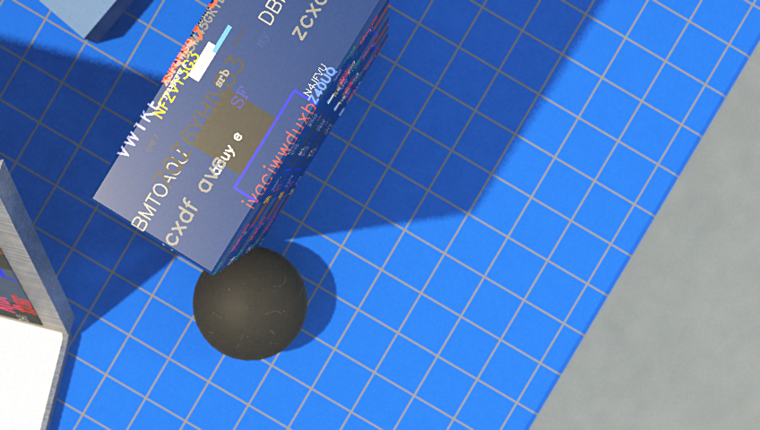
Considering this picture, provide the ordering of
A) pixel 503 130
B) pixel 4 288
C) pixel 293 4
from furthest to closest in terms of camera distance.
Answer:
pixel 503 130 → pixel 4 288 → pixel 293 4

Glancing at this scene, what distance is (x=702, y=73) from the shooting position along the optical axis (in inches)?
26.80

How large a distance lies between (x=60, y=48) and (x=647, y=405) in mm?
1020

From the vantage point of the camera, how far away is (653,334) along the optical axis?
5.251 ft

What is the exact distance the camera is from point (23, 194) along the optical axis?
68.3cm

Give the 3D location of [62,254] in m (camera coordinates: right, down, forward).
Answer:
(-0.123, 0.015, 0.683)

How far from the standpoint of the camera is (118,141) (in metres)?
0.682

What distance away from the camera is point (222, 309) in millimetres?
642

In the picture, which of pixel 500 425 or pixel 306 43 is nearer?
pixel 306 43

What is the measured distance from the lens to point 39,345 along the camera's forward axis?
67.2cm

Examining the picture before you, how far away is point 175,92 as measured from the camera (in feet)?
1.600

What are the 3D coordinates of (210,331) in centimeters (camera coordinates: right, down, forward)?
(-6.3, 4.3, 64.9)

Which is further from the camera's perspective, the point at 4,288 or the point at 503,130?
the point at 503,130

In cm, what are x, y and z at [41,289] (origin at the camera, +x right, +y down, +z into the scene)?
(-11.5, 2.5, 59.9)

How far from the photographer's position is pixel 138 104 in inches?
26.83

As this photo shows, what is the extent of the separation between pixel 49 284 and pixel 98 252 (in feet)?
0.269

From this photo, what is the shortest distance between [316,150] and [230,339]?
7.9cm

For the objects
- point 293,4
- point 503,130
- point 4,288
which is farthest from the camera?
point 503,130

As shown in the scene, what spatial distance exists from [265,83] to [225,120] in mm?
15

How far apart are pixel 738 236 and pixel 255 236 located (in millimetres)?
1061

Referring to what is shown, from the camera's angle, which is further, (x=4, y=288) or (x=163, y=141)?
(x=4, y=288)

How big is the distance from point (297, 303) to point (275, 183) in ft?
0.449

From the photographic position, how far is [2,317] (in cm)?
67.0
